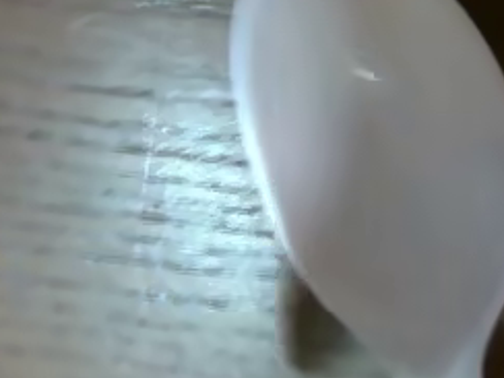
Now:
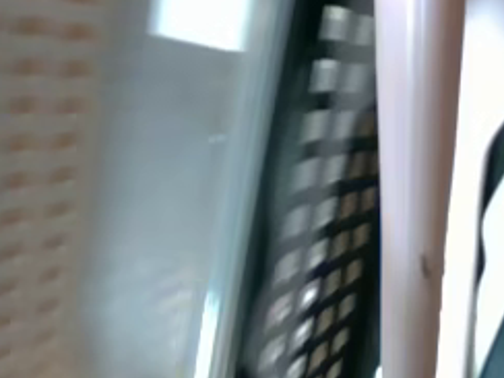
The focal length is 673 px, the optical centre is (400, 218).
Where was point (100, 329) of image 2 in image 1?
out of view
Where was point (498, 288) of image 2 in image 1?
out of view
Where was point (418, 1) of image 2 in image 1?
moved
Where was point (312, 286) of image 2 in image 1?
out of view
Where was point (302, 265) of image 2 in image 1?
out of view
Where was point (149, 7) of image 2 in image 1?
out of view
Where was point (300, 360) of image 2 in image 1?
out of view
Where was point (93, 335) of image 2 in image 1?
out of view
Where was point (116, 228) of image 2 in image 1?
out of view
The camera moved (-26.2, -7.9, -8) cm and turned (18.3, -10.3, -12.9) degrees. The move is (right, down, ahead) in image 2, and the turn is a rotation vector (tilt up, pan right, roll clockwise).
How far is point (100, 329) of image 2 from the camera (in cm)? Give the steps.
Same point in image 1: out of view, so can't triangulate
Estimated depth: about 28.3 cm
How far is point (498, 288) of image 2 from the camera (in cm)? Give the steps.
Same point in image 1: out of view, so can't triangulate
Estimated depth: about 21.8 cm
